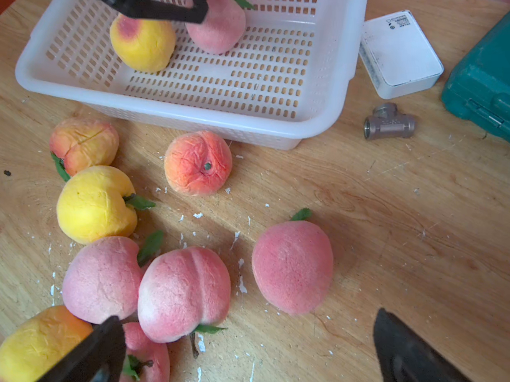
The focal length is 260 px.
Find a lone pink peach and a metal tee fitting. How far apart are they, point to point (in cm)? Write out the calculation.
Lone pink peach: at (291, 267), depth ~ 20.7 cm
Metal tee fitting: at (388, 125), depth ~ 28.6 cm
Difference in the image plane ~ 17.1 cm
Depth difference = 28.6 - 20.7 = 7.9 cm
Total distance = sqrt(difference in the image plane**2 + depth difference**2) = sqrt(17.1**2 + 7.9**2) = 18.8 cm
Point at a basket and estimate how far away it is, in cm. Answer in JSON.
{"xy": [192, 116], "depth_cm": 22.5}
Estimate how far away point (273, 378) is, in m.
0.24
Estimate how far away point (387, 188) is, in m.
0.28
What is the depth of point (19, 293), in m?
0.30
